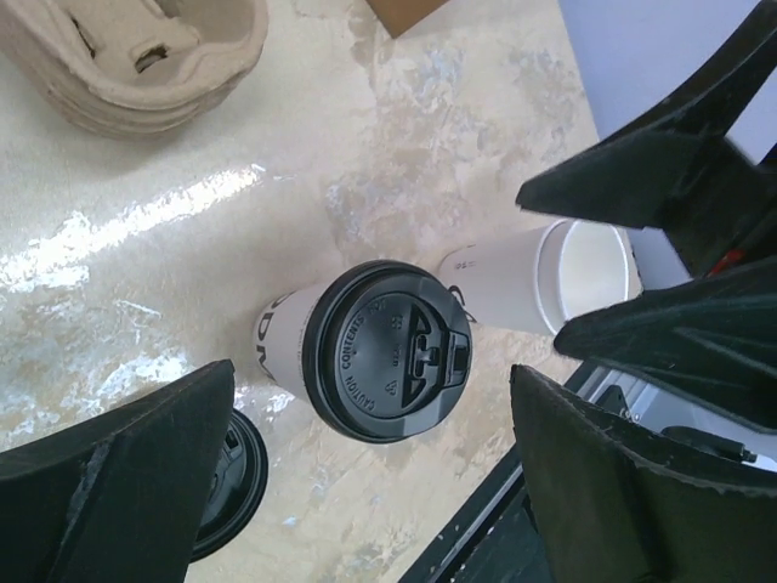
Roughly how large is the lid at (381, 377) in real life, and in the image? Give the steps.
True span ≈ 8.5 cm
Edge pixels: (367, 441), (407, 263)
Apparent span = √((407 − 367)² + (441 − 263)²) = 182 px
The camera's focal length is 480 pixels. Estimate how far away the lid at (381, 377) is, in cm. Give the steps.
Distance from the camera = focal length × true span ÷ apparent span = 480 × 8.5 ÷ 182 = 22.4 cm
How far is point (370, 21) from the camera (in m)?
0.37
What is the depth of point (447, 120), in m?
0.41
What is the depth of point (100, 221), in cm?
25.4
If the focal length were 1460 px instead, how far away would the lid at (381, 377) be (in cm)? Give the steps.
Distance from the camera = focal length × true span ÷ apparent span = 1460 × 8.5 ÷ 182 = 68.2 cm
